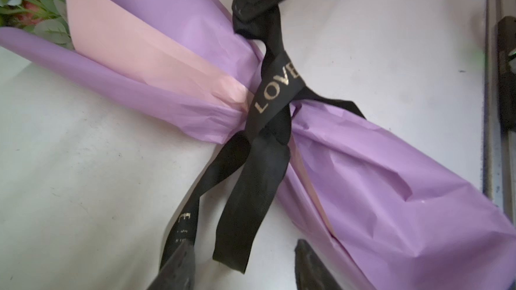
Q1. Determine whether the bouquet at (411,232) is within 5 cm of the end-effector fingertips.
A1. no

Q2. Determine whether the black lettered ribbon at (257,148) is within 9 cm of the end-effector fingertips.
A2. yes

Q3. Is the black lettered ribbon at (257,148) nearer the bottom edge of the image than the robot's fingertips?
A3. no

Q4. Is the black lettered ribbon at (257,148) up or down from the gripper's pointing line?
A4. up

